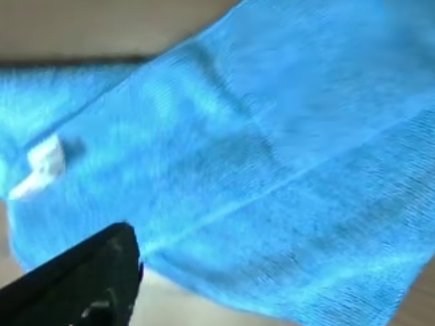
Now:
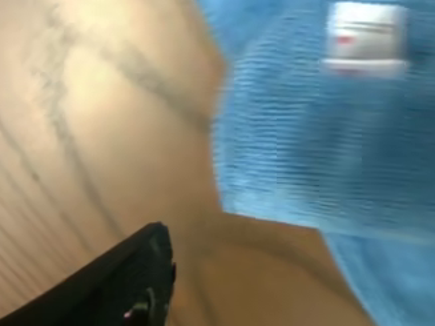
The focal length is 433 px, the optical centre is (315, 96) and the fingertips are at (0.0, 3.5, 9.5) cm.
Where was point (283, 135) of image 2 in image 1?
[47, 233]
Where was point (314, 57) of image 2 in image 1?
[36, 188]
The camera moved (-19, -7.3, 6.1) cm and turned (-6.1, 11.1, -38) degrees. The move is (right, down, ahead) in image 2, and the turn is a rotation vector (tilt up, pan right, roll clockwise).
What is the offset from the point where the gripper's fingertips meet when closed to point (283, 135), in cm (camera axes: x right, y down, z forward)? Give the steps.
Match in image 1: (47, 233)
Lens distortion: small
Without the rotation = (47, 233) rotated by (6.1, -11.1, 38) degrees = (-98, -47)
Disparity in x = -98 - 283 = -381 px
Pixels from centre = -98 - 315 = -413 px
Depth = (focal length × move right - pixels from centre × move ahead) / disparity = (433 × (-19) - (-413) × 6.1) / (-381) = (-8227 - (-2519.3)) / (-381) = -5707.7 / (-381) = 15.0 cm
Right of the camera = (x - centre x) × depth / focal length = (283 - 315) × 15.0 / 433 = -1.1 cm
Down from the camera = (y - centre y) × depth / focal length = (135 - 96) × 15.0 / 433 = 1.4 cm
Offset = (right, down, depth) - fingertips = (-1.1, 1.4, 15.0) - (0.0, 3.5, 9.5) = (-1.1, -2.1, 5.5) cm
Is that point where the fingertips would close? no
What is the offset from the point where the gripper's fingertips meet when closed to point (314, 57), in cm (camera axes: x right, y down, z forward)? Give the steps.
Match in image 1: (36, 188)
Lens distortion: small
Without the rotation = (36, 188) rotated by (6.1, -11.1, 38) degrees = (-80, -98)
Disparity in x = -80 - 314 = -394 px
Pixels from centre = -80 - 315 = -395 px
Depth = (focal length × move right - pixels from centre × move ahead) / disparity = (433 × (-19) - (-395) × 6.1) / (-394) = (-8227 - (-2409.5)) / (-394) = -5817.5 / (-394) = 14.8 cm
Right of the camera = (x - centre x) × depth / focal length = (314 - 315) × 14.8 / 433 = 0.0 cm
Down from the camera = (y - centre y) × depth / focal length = (57 - 96) × 14.8 / 433 = -1.3 cm
Offset = (right, down, depth) - fingertips = (0.0, -1.3, 14.8) - (0.0, 3.5, 9.5) = (0.0, -4.8, 5.3) cm
Is that point where the fingertips would close? no
